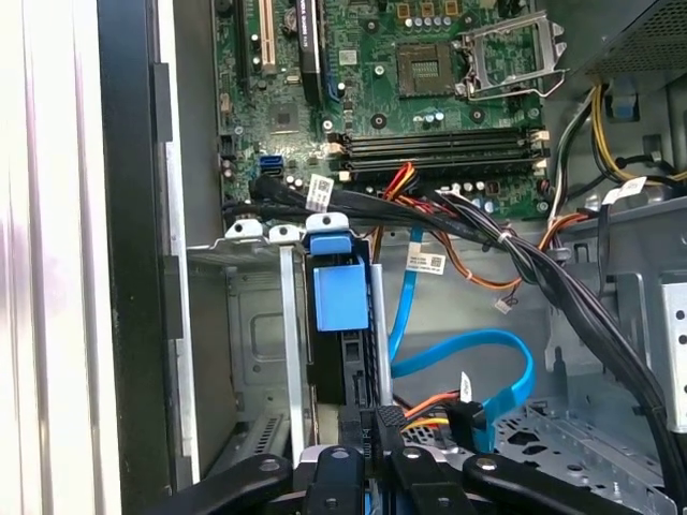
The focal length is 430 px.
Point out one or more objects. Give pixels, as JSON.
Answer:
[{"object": "black plug", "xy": [369, 430]}, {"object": "loose blue wire", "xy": [464, 340]}]

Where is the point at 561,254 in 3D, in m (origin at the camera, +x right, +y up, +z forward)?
(0.150, 0.005, 0.289)

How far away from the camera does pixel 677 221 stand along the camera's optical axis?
0.666 feet

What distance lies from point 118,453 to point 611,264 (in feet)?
0.89

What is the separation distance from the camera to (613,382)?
0.883 feet

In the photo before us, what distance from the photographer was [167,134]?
16.5 centimetres

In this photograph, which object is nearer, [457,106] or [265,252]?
[265,252]

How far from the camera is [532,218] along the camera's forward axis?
0.32 meters

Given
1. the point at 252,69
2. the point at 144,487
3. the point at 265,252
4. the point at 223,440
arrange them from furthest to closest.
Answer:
1. the point at 252,69
2. the point at 223,440
3. the point at 265,252
4. the point at 144,487

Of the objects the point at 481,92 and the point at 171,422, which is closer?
the point at 171,422

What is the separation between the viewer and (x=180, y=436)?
160 mm

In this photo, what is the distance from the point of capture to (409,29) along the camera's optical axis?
1.063ft

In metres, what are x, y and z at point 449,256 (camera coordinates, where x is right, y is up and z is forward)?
(0.076, 0.004, 0.298)

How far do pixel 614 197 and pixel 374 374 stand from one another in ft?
0.59

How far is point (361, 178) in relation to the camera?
0.996 ft

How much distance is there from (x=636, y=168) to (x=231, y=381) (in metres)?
0.35

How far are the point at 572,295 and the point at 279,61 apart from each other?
257 mm

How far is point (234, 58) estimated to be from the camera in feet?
1.05
